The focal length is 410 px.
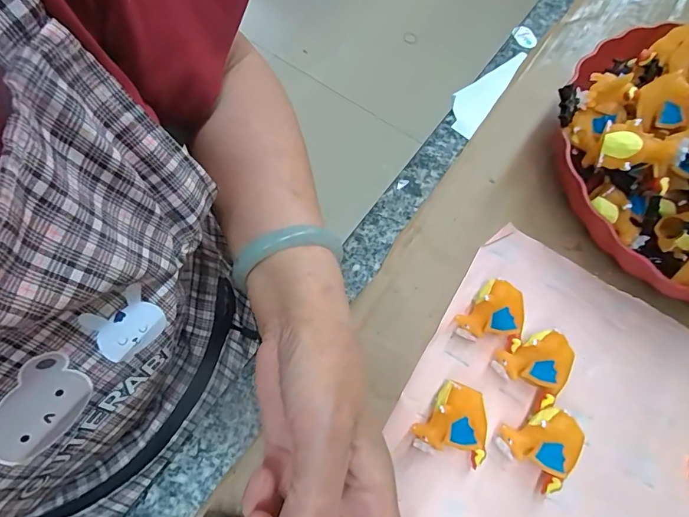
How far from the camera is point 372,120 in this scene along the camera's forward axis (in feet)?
4.220

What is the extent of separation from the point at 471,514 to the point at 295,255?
186 millimetres

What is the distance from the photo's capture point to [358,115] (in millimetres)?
1296

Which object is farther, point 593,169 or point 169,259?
point 593,169

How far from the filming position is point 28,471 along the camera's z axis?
18.8 centimetres

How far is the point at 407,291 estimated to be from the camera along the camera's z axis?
0.297 metres

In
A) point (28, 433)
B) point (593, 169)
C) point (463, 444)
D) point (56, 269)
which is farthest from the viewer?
point (593, 169)

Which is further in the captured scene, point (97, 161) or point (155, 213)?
point (155, 213)

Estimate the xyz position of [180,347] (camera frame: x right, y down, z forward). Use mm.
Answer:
(-126, 68, 317)

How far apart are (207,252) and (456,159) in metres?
0.223

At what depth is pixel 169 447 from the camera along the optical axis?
29.9cm

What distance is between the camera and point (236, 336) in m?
0.343

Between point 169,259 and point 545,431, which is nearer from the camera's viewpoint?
point 169,259

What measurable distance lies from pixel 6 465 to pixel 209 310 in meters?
0.161

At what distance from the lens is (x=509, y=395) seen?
27.2 centimetres

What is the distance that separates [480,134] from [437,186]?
0.064m

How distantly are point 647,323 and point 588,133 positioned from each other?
142 millimetres

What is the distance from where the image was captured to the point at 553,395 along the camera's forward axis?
25.4cm

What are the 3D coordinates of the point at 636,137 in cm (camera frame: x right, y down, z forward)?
(18.3, -7.6, 25.9)

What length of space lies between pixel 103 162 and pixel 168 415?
0.661 ft

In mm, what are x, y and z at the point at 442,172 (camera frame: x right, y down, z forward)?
(81, -71, 343)

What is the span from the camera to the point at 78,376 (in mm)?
191

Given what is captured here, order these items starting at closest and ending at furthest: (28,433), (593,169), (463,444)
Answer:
(28,433) → (463,444) → (593,169)
